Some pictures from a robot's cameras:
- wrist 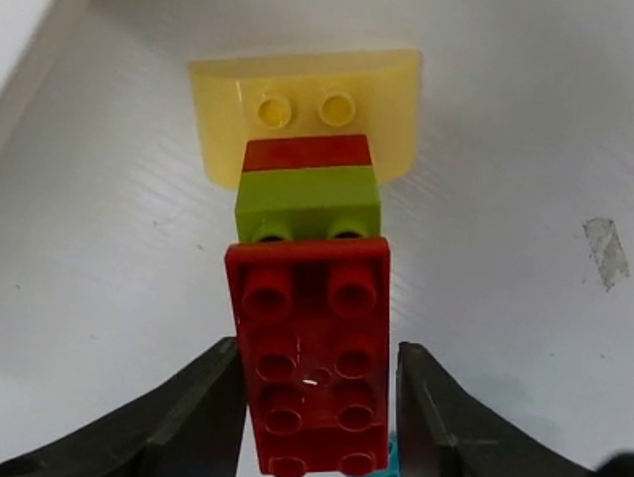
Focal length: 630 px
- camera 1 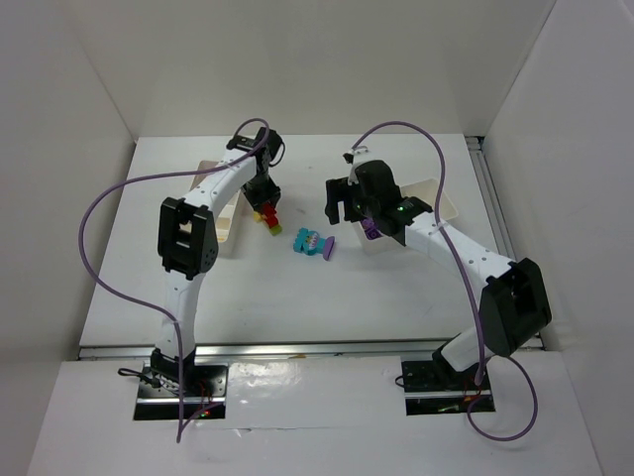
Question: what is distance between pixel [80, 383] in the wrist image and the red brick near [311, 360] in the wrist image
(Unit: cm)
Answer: They're about 13.7 centimetres apart.

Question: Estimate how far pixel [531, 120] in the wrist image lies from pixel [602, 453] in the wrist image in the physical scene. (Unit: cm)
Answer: Approximately 16.0 centimetres.

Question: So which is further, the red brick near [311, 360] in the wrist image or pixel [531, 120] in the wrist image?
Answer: It's pixel [531, 120] in the wrist image.

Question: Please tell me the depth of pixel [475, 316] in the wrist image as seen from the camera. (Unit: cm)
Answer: Pixel [475, 316] in the wrist image sits about 22.4 centimetres away.

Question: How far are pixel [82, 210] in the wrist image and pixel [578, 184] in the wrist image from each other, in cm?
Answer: Around 15.6 centimetres.

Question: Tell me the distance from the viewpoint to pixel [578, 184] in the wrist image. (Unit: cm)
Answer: 19.9 centimetres from the camera.

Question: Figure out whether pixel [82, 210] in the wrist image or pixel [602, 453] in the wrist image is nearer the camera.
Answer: Pixel [82, 210] in the wrist image, I think.

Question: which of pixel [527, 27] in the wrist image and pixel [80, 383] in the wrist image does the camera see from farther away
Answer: That would be pixel [80, 383] in the wrist image.

